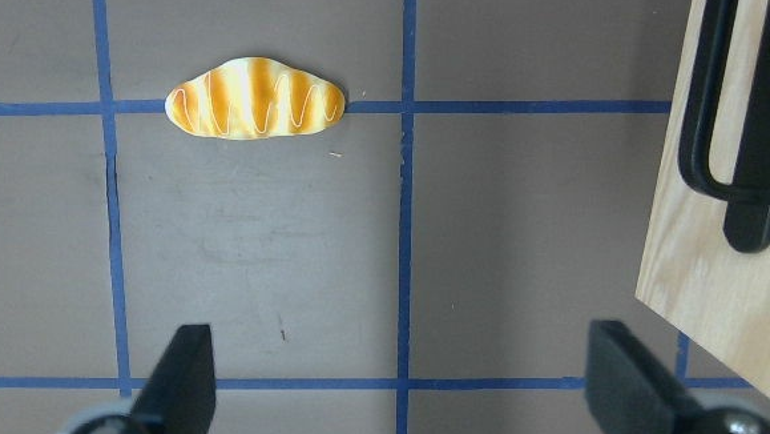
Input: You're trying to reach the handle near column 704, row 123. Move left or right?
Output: Right, as far as I can tell.
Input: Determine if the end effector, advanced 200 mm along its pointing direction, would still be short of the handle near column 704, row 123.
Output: No
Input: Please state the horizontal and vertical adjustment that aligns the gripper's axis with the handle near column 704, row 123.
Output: Move 129 mm right and 42 mm up.
